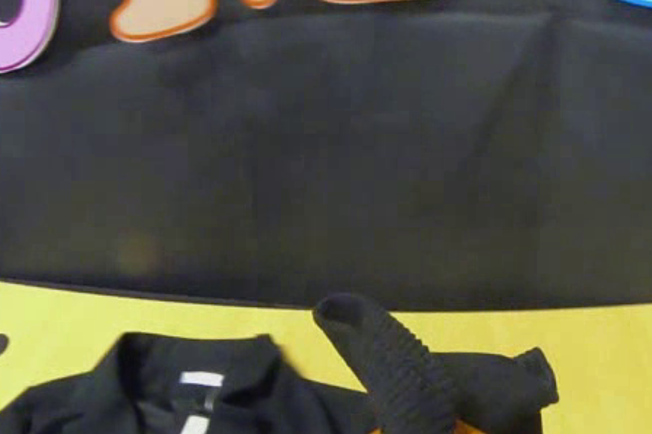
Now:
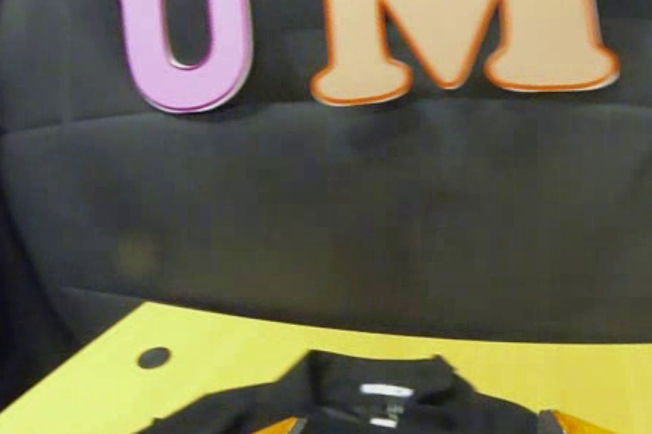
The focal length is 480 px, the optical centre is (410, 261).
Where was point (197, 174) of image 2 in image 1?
[17, 140]
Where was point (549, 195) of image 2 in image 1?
[393, 128]
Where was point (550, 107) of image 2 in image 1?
[387, 20]
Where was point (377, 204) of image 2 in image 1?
[194, 153]
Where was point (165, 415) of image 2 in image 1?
out of view
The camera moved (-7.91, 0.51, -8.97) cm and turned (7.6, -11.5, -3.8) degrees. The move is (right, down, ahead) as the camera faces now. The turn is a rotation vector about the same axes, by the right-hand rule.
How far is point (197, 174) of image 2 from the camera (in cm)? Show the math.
In image 1: (17, 140)
Lens distortion: too large to triangulate
Depth ≈ 62.6 cm
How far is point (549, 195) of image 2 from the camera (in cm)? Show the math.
In image 1: (393, 128)
Lens distortion: too large to triangulate
Depth ≈ 52.8 cm
